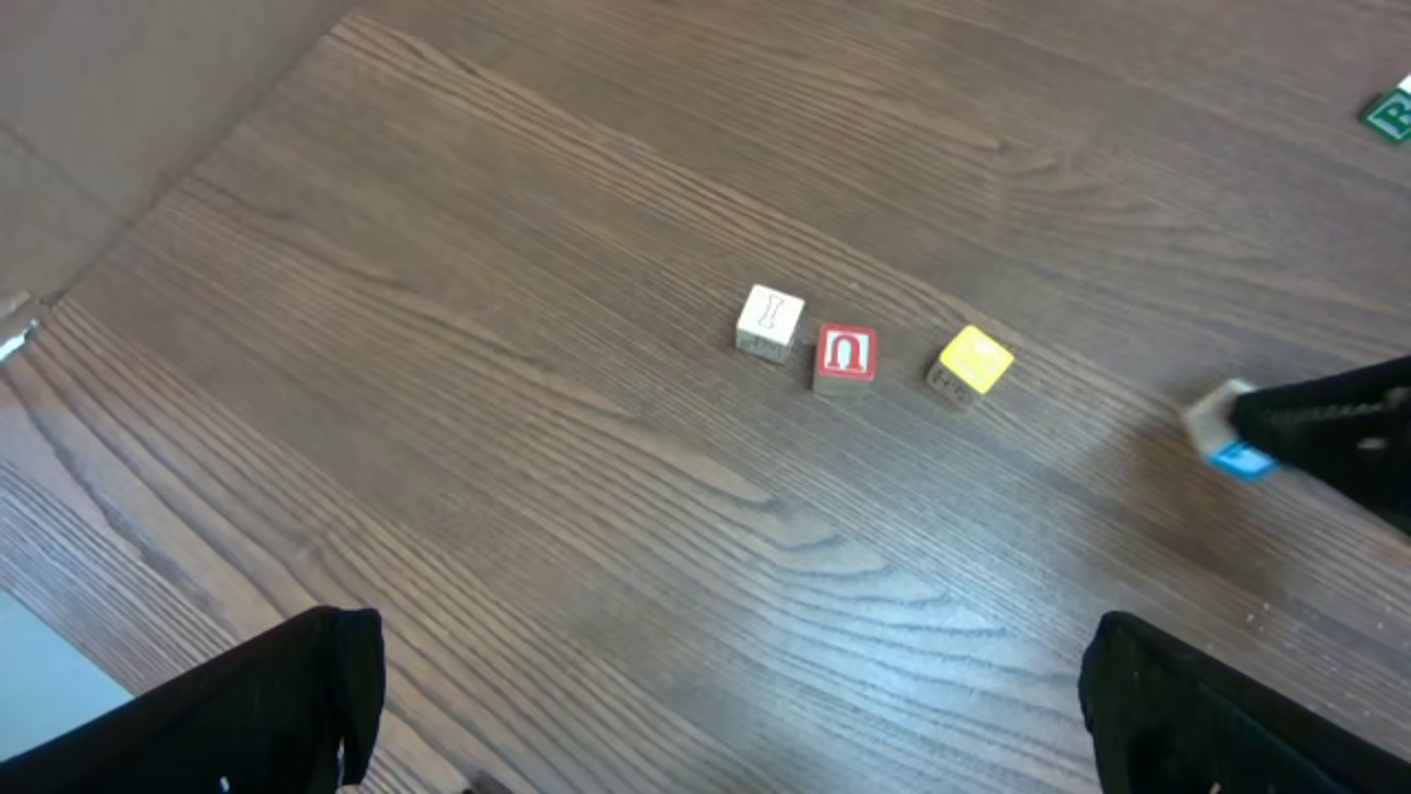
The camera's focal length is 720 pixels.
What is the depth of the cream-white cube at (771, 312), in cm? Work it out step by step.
Actual span ≈ 3.7 cm
Edges: (757, 353), (779, 291)
Apparent span = √((779 - 757)² + (353 - 291)²) = 66 px
Depth = focal length × actual span / apparent span = 720 × 3.7 / 66 = 40.4 cm
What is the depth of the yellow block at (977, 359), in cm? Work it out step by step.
Actual span ≈ 3.0 cm
Edges: (954, 340), (998, 376)
Apparent span = √((998 - 954)² + (376 - 340)²) = 57 px
Depth = focal length × actual span / apparent span = 720 × 3.0 / 57 = 37.9 cm
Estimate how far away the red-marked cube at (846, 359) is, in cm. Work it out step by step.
Actual span ≈ 3.7 cm
Edges: (842, 395), (850, 327)
Apparent span = √((850 - 842)² + (395 - 327)²) = 68 px
Depth = focal length × actual span / apparent span = 720 × 3.7 / 68 = 39.2 cm
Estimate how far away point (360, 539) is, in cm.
39.2
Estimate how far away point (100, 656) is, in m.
0.376
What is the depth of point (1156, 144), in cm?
46.0
